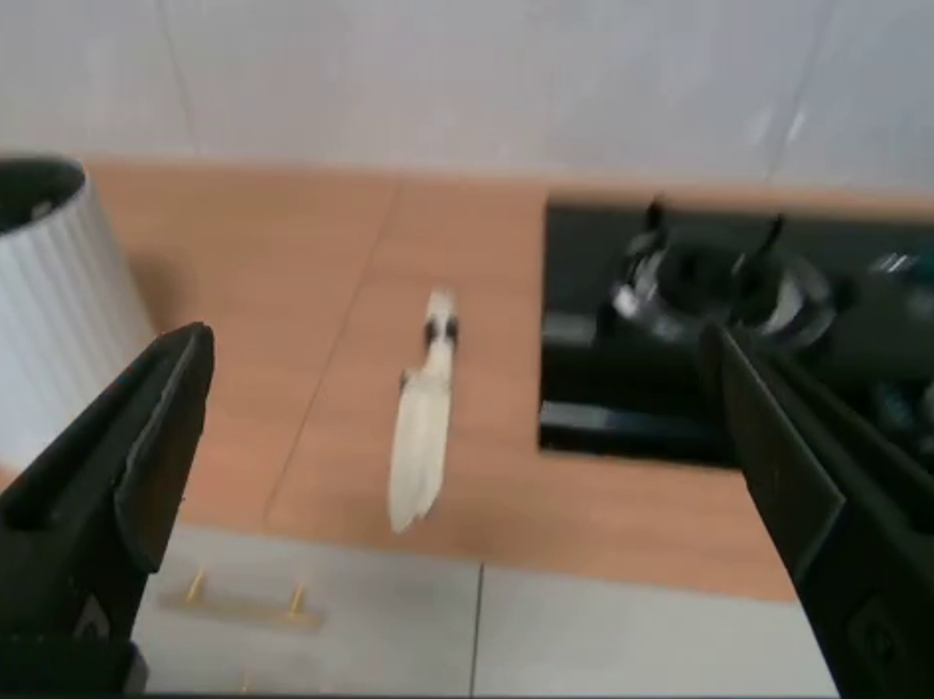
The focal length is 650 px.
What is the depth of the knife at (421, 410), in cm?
53.5
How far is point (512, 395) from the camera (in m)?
0.549
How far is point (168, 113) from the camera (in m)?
0.948
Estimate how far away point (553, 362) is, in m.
0.575
